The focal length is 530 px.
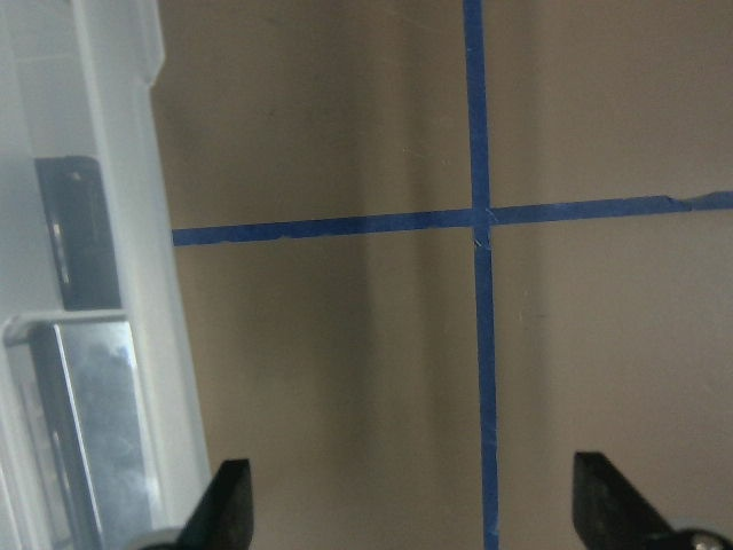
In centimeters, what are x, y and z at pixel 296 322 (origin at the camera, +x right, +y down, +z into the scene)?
(-4.7, 3.1, 32.0)

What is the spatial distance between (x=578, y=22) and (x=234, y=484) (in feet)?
0.901

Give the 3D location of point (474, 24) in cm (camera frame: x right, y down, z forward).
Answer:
(5.4, -13.1, 28.0)

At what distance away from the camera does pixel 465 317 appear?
313 millimetres

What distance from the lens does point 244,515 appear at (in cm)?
13.7

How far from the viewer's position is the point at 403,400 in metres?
0.326

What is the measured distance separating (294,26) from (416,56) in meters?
0.068

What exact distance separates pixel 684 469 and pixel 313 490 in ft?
0.762

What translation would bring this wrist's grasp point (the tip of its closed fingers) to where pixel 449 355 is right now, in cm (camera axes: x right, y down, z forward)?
(3.5, -0.9, 15.9)

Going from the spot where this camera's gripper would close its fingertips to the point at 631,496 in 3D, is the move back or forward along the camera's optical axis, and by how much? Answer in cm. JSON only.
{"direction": "back", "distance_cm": 4.0}

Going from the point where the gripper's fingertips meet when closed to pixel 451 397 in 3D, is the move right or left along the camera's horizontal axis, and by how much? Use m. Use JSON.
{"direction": "right", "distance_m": 0.037}

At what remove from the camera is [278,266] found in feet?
1.028

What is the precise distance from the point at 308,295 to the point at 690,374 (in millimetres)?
231

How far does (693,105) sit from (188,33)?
0.276 m

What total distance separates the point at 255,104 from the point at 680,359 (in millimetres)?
286

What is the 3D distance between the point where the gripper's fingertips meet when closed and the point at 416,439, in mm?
178

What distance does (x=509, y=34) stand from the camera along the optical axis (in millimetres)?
280

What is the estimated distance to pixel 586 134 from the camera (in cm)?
28.8

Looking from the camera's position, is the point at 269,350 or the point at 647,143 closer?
the point at 647,143

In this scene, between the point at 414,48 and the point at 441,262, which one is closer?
the point at 414,48

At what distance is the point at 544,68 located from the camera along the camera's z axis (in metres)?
0.283

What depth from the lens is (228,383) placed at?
13.00 inches

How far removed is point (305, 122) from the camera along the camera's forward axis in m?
0.296

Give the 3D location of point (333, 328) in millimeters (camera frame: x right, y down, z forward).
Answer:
(-24, 34, 319)
